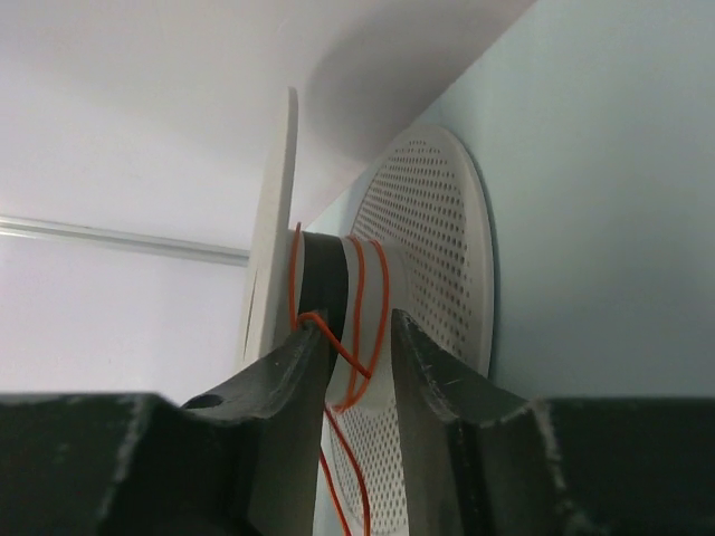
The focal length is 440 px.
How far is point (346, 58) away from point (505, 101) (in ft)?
0.28

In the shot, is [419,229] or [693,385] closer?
[693,385]

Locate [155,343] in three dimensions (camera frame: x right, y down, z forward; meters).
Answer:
(-0.376, 0.132, 0.789)

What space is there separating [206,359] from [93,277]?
24.4 cm

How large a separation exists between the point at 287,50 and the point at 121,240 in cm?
69.4

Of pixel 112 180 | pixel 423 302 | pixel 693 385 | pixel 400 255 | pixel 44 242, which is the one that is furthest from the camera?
pixel 44 242

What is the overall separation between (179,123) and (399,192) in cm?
16.5

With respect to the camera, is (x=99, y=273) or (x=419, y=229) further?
(x=99, y=273)

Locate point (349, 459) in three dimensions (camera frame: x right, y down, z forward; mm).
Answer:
(-7, 101, 233)

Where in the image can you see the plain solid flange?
(275, 222)

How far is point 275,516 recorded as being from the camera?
7.0cm

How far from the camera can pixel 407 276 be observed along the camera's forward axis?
0.20 meters

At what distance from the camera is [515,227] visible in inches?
5.15

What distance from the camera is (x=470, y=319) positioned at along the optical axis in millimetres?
142

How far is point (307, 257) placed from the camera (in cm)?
18.5

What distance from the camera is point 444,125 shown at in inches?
7.52

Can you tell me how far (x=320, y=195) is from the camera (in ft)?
1.28

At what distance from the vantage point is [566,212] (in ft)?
0.37
